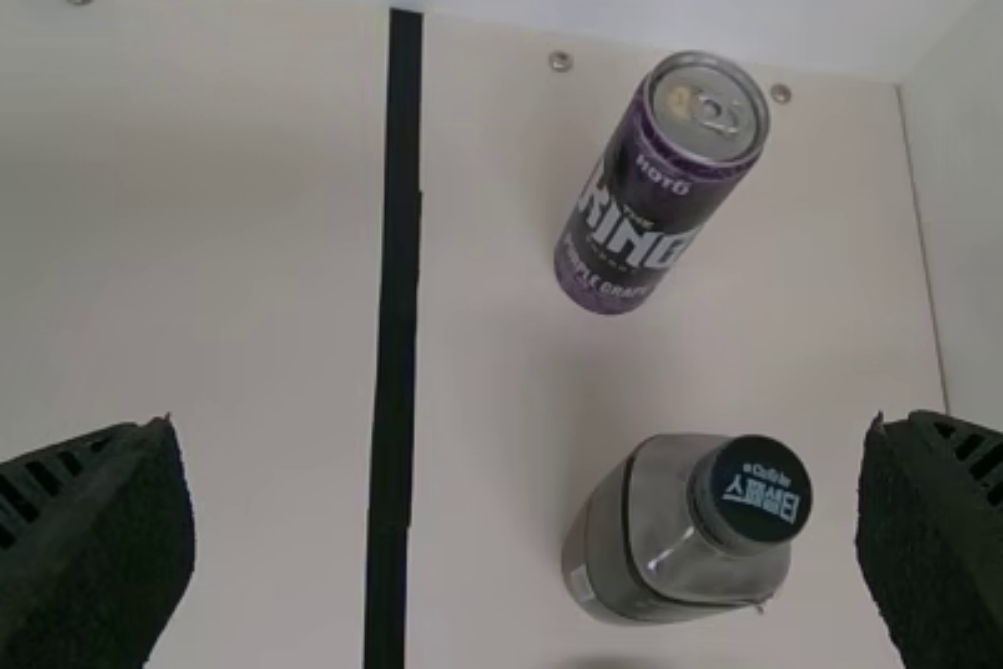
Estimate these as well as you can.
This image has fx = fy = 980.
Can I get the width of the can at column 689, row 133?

2.1in

